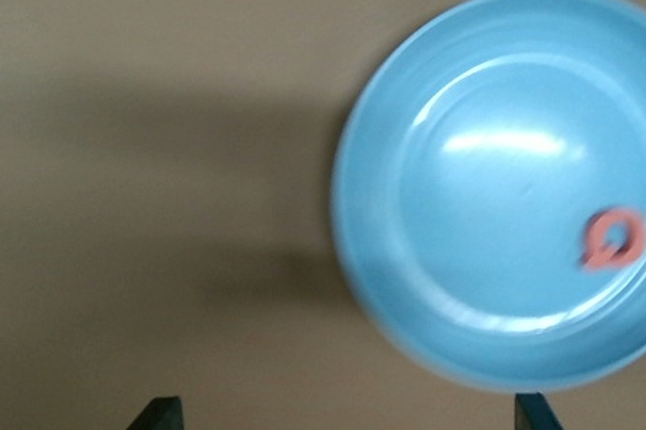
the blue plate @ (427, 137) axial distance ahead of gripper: 13 cm
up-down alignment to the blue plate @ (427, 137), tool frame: up: 8 cm
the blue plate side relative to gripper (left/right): right
